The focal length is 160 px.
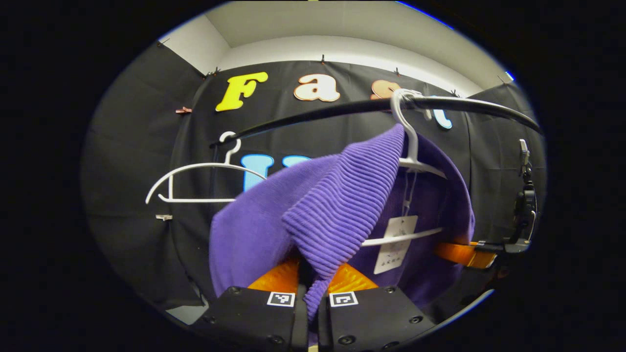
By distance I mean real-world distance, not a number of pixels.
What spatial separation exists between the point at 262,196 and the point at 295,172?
0.126 ft

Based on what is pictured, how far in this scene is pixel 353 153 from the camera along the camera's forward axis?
101 millimetres

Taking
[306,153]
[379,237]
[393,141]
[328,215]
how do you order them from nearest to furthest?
[328,215] < [393,141] < [379,237] < [306,153]

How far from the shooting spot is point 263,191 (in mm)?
135

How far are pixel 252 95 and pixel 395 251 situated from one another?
935 mm

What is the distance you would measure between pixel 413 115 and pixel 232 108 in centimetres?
98.6

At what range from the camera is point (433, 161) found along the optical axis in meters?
0.129

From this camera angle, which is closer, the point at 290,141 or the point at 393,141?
the point at 393,141

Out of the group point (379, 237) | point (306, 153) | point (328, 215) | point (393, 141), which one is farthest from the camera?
point (306, 153)

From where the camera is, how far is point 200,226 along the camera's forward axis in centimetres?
66.8

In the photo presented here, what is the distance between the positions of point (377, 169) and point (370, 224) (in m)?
0.038

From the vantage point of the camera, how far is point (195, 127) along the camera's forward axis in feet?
2.290

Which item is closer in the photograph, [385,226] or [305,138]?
[385,226]

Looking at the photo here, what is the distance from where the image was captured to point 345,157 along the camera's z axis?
101mm

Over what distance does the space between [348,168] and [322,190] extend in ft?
0.079

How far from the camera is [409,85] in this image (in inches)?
26.73

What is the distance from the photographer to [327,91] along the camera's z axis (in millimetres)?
689

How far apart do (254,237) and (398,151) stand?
14.1cm

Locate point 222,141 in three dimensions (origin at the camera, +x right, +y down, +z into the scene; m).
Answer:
(-0.228, -0.106, 0.339)

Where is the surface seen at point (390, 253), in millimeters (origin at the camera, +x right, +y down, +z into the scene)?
(92, 102, 150)

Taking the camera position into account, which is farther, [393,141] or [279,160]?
[279,160]

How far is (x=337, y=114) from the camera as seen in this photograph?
180mm

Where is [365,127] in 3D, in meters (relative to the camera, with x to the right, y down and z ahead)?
(0.245, -0.268, 0.664)
